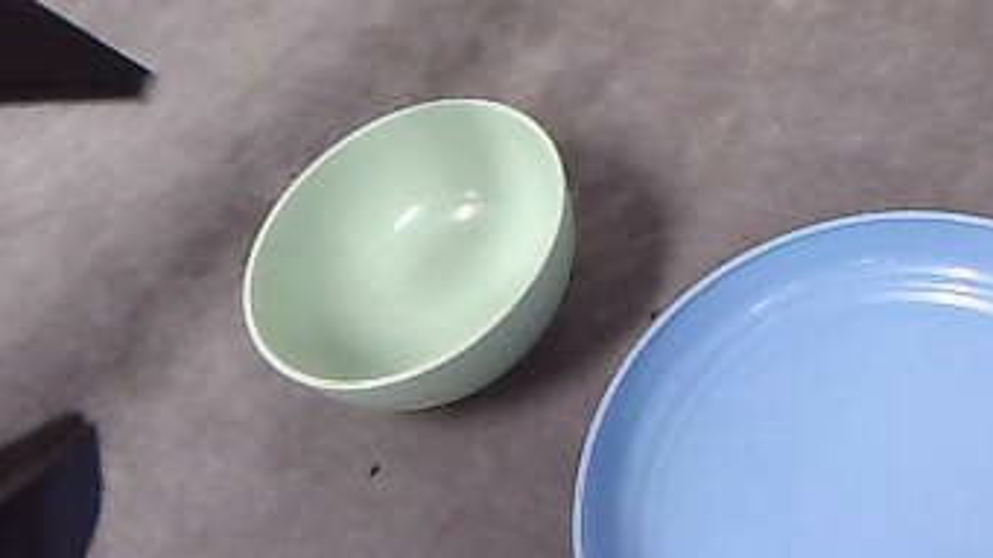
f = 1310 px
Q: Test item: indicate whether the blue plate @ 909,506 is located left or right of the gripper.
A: right
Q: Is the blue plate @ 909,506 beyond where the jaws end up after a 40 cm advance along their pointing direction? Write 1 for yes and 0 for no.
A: 0
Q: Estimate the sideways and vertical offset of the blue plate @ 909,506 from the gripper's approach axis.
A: right: 10.3 cm, then down: 18.7 cm
